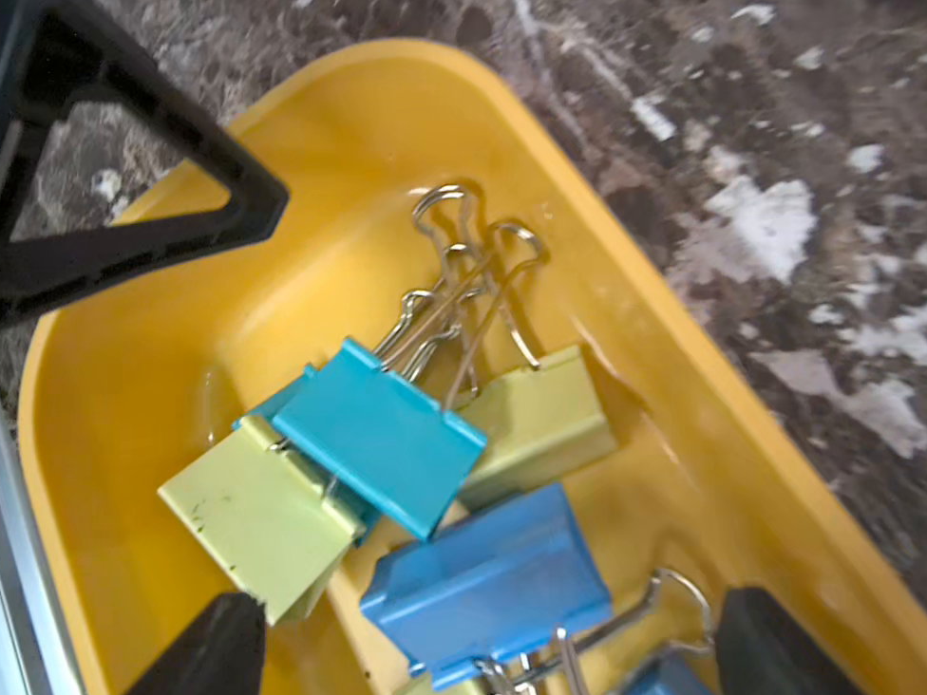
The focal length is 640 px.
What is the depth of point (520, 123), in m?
0.163
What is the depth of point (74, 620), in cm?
15.8
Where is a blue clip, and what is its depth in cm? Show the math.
Location: (484, 585)
Opposite edges: (387, 636), (588, 547)
Span in the image = √((588 − 387)² + (636 − 547)²) = 220 px
Actual span ≈ 5.4 cm
Depth = focal length × actual span / span in the image = 640 × 5.4 / 220 = 15.7 cm
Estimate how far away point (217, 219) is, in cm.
15.1
